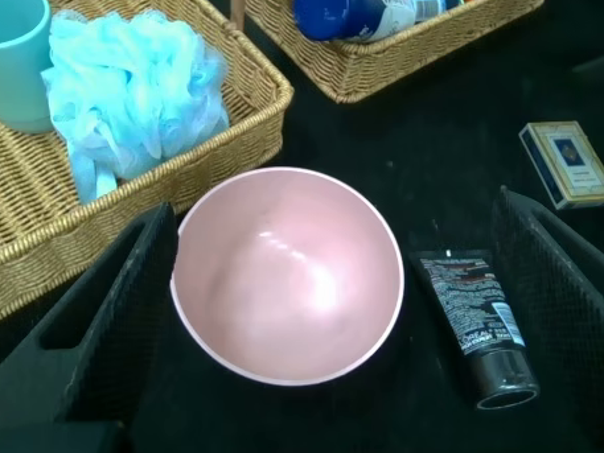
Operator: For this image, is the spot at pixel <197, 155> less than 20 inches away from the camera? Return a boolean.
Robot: true
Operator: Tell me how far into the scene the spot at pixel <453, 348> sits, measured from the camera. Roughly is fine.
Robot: Somewhere near 13 inches.
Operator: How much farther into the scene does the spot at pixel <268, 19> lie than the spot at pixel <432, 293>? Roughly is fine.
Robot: That's about 5 inches.
